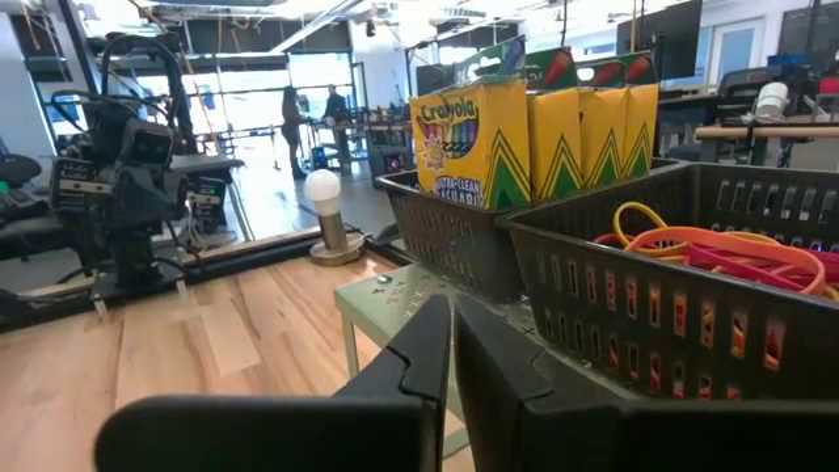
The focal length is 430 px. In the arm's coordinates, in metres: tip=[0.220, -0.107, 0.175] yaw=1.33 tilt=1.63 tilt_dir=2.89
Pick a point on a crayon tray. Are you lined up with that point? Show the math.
Crayon tray: pixel (452, 236)
Where the gripper would land, going straight down: below the picture
Error right in the picture ≈ 0.007 m
Error up in the picture ≈ 0.109 m
Picture right, in the arm's axes = (cos(yaw), sin(yaw)) = (cos(1.33), sin(1.33)) = (0.238, 0.971)
Picture up, in the arm's axes = (-sin(yaw), cos(yaw)) = (-0.971, 0.238)
Move = error right × picture right + error up × picture up = 0.007 × (0.238, 0.971) + 0.109 × (-0.971, 0.238) = (-0.104, 0.033) m
New position = tip + move = (0.220, -0.107) + (-0.104, 0.033) = (0.116, -0.074) m
Length of the move = √((-0.104)² + 0.033²) = 0.109 m
Lined up (within 0.02 m)? 0.109 ≥ 0.02, so no
